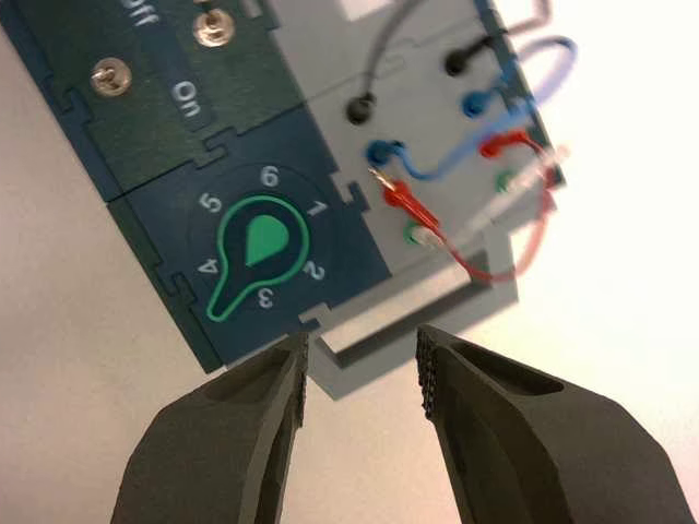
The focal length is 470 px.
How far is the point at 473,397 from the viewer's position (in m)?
0.099

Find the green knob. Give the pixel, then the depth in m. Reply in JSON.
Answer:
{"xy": [256, 252], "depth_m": 0.215}

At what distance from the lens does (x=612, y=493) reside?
72mm

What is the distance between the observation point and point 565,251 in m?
0.348

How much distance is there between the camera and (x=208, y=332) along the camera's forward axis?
0.236 m

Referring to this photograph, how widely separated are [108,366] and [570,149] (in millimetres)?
358

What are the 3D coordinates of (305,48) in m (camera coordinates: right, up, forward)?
(-0.022, 0.106, 0.230)

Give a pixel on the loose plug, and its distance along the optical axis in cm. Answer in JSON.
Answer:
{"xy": [409, 202], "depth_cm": 23.6}

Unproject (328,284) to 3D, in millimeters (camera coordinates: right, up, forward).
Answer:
(-11, -12, 244)

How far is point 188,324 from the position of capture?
235 millimetres

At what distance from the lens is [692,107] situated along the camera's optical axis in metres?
0.341

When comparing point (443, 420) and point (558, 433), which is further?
point (443, 420)

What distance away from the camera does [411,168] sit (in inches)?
9.62

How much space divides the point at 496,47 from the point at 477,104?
31 mm

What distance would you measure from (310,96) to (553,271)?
0.225 metres

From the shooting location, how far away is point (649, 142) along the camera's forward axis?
0.341 meters

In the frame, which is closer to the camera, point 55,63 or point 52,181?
point 55,63

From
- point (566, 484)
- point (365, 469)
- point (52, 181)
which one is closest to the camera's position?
point (566, 484)

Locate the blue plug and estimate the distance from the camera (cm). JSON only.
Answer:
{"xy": [383, 151], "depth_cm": 23.7}
